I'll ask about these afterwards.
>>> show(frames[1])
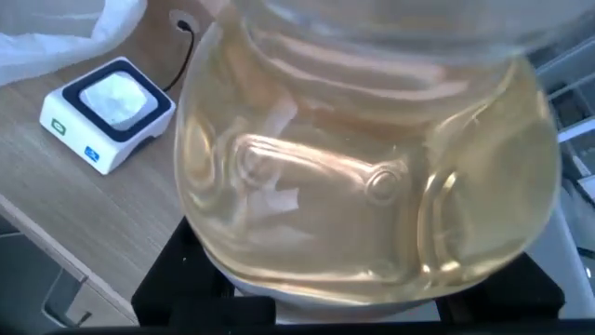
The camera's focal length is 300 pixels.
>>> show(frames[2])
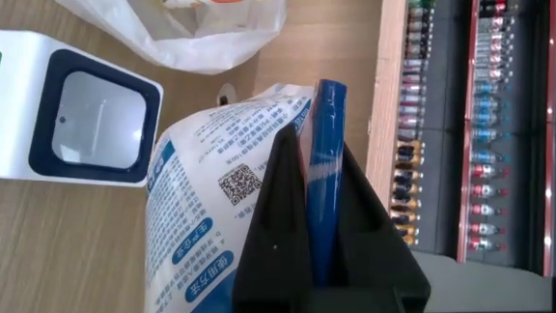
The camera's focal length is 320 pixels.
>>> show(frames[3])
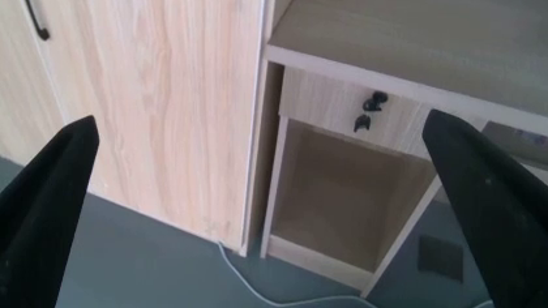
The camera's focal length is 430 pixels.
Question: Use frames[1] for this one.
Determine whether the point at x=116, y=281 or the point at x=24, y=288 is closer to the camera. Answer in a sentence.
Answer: The closer one is the point at x=116, y=281.

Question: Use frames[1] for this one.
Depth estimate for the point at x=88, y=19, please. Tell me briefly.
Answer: Roughly 44.8 cm from the viewpoint.

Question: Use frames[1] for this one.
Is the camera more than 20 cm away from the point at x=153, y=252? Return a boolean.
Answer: True

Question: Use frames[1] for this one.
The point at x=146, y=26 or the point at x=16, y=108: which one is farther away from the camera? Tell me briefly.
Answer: The point at x=146, y=26.

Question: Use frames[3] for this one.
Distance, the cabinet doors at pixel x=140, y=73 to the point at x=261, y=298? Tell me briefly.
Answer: Around 64.6 cm, point to point.

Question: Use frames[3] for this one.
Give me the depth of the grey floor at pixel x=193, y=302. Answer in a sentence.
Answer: The depth is 105.5 cm.

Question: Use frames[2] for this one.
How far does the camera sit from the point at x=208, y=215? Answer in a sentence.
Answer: The point at x=208, y=215 sits about 11.2 cm away.

